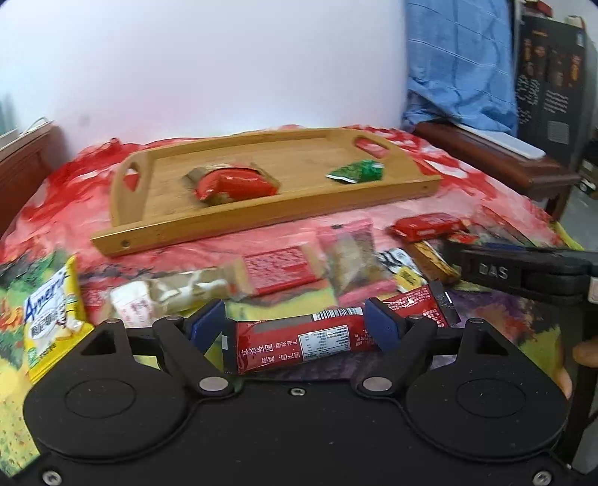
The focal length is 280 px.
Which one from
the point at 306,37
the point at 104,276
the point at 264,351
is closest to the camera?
the point at 264,351

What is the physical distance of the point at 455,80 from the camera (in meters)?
0.62

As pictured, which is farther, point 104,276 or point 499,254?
point 104,276

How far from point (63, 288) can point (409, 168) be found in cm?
38.4

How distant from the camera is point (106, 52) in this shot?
0.42m

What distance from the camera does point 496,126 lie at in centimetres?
68.5

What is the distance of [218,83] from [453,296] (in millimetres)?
628

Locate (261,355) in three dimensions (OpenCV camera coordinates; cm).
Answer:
(-1.8, 5.9, 12.7)

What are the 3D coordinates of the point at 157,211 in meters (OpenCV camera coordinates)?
(-0.142, -0.024, 0.259)

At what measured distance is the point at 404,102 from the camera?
0.72m

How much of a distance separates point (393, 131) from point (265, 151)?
18.30 inches

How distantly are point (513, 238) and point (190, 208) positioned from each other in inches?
13.99

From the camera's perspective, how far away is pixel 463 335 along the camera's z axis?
0.261 ft

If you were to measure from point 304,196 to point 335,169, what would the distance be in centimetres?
12.4

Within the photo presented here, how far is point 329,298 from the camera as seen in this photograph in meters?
0.19

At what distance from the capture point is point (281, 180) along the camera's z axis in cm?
32.0

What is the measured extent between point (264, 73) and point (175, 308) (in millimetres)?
607

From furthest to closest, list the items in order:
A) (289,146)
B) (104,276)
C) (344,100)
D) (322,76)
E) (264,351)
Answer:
(344,100)
(322,76)
(289,146)
(104,276)
(264,351)

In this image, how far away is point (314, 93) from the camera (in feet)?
2.11

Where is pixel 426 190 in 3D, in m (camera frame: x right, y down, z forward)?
(0.156, -0.055, 0.309)

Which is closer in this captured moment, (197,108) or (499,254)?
(499,254)

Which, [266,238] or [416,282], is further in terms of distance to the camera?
[266,238]

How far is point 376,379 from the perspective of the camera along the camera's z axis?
6.2 centimetres
